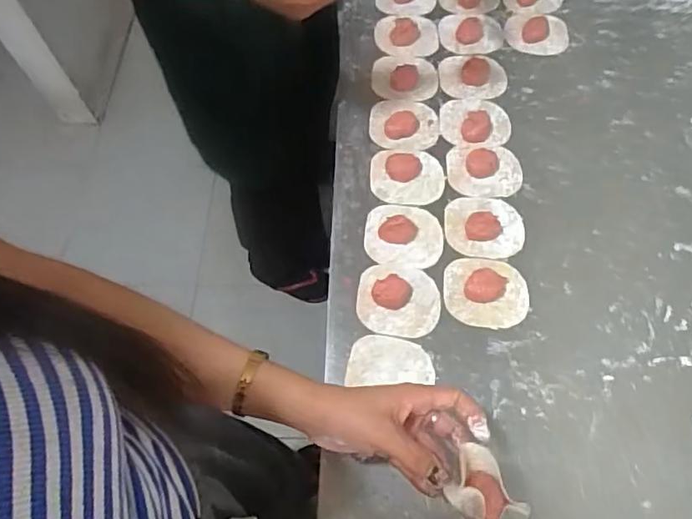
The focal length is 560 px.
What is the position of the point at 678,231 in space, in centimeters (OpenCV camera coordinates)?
(37.0, -3.1, 60.8)

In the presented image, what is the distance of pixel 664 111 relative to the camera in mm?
685

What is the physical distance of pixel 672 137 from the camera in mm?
666

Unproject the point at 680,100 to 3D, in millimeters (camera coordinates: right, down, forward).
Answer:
(422, -201, 688)

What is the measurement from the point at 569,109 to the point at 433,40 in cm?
21.0

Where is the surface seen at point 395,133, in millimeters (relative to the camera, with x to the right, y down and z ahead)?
(61, -154, 685)

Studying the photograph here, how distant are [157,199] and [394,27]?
145.2 cm

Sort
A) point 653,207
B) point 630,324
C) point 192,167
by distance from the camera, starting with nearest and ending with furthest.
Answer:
point 630,324
point 653,207
point 192,167

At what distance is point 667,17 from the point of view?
0.76 metres

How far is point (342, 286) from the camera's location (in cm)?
59.9

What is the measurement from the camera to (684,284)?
0.57 meters

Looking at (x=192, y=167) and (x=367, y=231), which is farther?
(x=192, y=167)

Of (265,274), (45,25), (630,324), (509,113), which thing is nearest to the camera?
(630,324)

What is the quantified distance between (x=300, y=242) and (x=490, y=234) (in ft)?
2.51

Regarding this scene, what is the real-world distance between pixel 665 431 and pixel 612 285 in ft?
0.49

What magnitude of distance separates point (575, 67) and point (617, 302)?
1.112 ft

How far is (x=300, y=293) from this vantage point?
1459mm

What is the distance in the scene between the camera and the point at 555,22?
30.13 inches

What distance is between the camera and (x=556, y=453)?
505mm

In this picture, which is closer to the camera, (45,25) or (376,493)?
(376,493)

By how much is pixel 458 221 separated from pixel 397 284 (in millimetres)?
108

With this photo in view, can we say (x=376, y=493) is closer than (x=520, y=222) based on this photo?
Yes

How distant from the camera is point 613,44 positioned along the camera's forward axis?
2.436 feet
